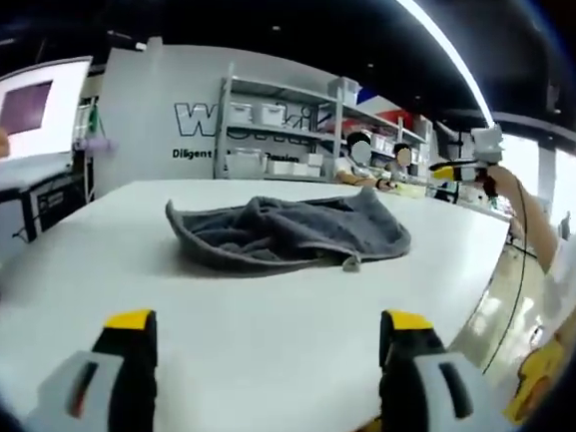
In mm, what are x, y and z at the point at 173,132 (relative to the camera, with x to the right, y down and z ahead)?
(-1449, -1077, 2230)

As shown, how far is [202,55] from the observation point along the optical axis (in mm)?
2061

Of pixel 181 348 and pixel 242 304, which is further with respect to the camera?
pixel 242 304

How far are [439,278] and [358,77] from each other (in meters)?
4.164

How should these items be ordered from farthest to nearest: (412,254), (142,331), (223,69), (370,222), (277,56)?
(277,56) > (223,69) > (370,222) > (412,254) > (142,331)

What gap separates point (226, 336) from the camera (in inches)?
5.48

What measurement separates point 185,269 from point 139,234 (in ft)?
0.515

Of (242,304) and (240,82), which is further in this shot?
(240,82)

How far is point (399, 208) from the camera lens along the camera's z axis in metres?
0.803

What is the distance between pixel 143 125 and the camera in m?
1.979

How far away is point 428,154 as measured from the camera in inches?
166.28

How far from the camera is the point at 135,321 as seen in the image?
7.4cm

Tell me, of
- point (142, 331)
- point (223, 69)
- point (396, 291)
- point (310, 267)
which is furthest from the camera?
point (223, 69)

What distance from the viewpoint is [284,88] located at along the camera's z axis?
87.89 inches

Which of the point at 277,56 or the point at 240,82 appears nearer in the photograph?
the point at 240,82

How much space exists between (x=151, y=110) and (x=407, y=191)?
2.906 metres

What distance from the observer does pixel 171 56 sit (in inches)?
72.68

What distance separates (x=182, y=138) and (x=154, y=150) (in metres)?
0.400

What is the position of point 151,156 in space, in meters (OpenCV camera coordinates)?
(-1.718, -0.766, 2.165)

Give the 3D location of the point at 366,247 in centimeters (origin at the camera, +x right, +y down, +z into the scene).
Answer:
(12.3, 4.9, 30.8)

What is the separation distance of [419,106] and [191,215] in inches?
222.80

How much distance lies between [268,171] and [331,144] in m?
1.306

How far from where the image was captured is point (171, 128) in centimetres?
220.0
